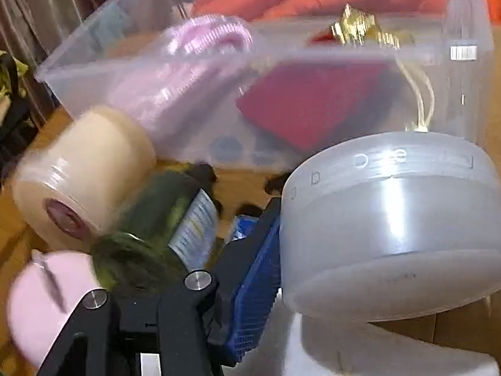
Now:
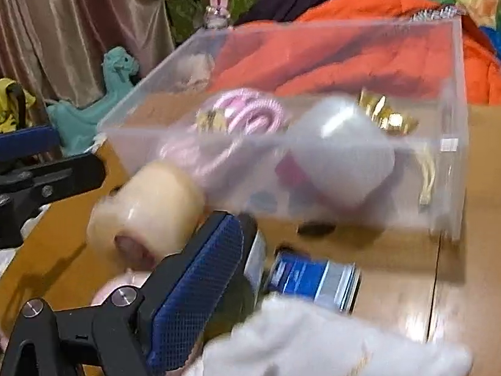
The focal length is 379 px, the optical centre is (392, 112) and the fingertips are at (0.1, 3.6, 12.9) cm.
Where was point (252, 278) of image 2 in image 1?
[191, 248]
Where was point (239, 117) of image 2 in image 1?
[199, 46]
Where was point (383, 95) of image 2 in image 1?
[375, 13]
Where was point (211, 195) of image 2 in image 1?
[162, 145]
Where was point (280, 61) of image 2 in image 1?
out of view
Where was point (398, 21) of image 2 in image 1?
out of view
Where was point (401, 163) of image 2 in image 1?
[395, 87]
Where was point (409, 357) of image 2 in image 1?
out of view
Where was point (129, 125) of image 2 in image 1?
[71, 67]
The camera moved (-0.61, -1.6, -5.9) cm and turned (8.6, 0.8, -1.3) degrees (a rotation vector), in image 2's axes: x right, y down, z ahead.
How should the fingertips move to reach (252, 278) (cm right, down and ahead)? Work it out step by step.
In image 1: (191, 248)
Lens distortion: too large to triangulate
Depth by eye ≈ 17.4 cm
Right of the camera ≈ -7.3 cm
Down from the camera ≈ 8.7 cm
Offset = (right, down, depth) − fingertips = (-7.3, 8.7, 17.4) − (0.1, 3.6, 12.9) = (-7.4, 5.1, 4.5) cm
Would the fingertips close on that exact spot? no
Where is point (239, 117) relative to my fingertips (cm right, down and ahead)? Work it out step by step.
In image 1: (199, 46)
Lens distortion: too large to triangulate
Depth by eye ≈ 28.6 cm
Right of the camera ≈ -12.3 cm
Down from the camera ≈ 0.5 cm
Offset = (right, down, depth) − fingertips = (-12.3, 0.5, 28.6) − (0.1, 3.6, 12.9) = (-12.4, -3.1, 15.7) cm
Would the fingertips close on that exact spot? no
